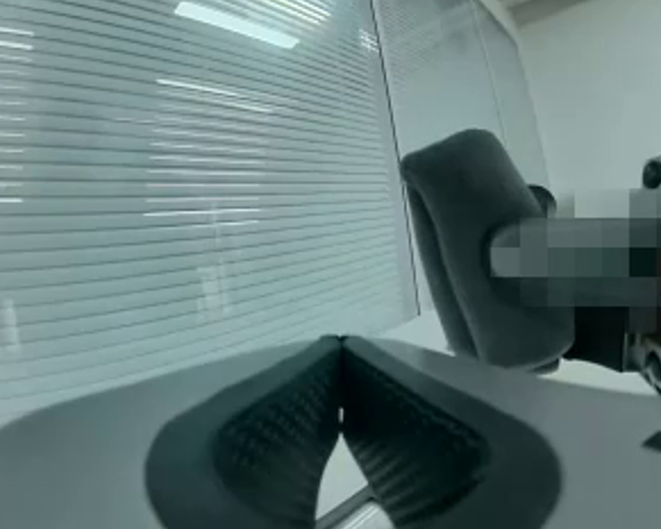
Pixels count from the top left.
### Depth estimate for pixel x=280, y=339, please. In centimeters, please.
63.0 centimetres

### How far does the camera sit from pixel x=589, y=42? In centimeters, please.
179.7 centimetres

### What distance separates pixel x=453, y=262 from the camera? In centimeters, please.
16.1 centimetres

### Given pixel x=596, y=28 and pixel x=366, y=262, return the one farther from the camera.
pixel x=596, y=28

